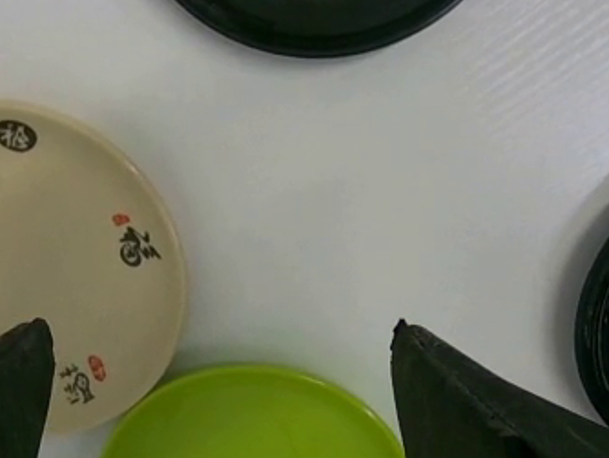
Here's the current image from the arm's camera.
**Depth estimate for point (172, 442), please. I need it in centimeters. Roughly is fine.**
33 centimetres.

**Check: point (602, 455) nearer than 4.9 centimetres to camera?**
No.

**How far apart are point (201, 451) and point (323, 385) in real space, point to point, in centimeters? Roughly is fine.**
7 centimetres.

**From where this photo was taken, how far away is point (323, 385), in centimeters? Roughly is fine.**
31 centimetres.

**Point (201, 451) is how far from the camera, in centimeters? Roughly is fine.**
33 centimetres.

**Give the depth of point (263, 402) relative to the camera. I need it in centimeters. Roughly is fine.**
32 centimetres.

